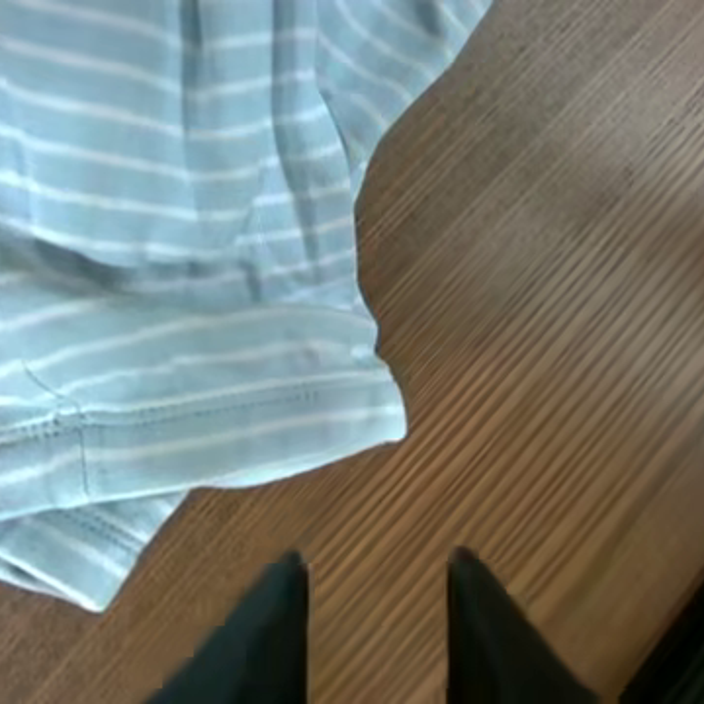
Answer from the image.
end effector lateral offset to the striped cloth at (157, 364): 5 cm to the left
